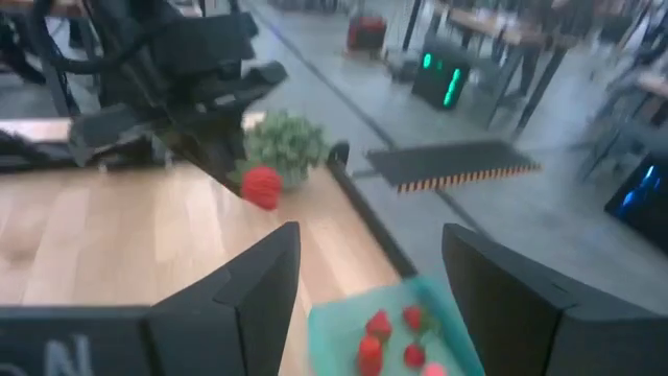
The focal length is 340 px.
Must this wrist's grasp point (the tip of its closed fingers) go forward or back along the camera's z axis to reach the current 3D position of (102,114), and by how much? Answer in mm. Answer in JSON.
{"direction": "forward", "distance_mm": 114}

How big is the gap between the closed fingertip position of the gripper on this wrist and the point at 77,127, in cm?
20.9

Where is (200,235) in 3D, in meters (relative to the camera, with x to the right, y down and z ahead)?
(-0.203, 0.076, 0.522)

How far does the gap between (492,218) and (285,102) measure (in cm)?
200.7

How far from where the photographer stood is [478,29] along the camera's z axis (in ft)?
10.999

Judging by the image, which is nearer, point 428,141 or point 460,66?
point 428,141

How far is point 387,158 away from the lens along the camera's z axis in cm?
266.5

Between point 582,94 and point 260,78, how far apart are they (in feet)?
18.794

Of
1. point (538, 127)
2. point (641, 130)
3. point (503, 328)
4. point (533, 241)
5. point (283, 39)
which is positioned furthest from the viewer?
point (283, 39)

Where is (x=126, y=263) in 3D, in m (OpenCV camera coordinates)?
(-0.281, 0.105, 0.459)

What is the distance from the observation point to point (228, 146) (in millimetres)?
295

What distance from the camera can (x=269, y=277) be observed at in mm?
76

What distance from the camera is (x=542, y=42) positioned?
3194 mm

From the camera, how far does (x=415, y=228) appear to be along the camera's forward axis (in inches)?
80.04

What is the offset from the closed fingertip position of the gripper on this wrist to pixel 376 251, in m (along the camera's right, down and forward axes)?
(0.060, 0.088, 0.450)

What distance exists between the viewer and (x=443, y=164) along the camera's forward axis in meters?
2.735

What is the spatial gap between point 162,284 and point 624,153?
3.362 metres

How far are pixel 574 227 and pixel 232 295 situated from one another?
2791 millimetres

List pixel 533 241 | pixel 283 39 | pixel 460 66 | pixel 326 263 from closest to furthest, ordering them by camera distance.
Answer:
pixel 326 263
pixel 533 241
pixel 460 66
pixel 283 39

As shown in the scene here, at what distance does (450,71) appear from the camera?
346.7cm

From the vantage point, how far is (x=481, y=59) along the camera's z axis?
3.504m

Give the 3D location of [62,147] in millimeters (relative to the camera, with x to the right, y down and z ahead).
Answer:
(-480, -68, 596)

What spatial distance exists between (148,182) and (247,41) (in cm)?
44.3

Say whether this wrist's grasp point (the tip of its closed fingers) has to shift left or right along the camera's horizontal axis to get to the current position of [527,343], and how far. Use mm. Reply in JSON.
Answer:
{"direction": "right", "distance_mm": 28}

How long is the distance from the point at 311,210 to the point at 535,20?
383.4 centimetres

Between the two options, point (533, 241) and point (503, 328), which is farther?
point (533, 241)

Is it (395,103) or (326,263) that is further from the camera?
(395,103)
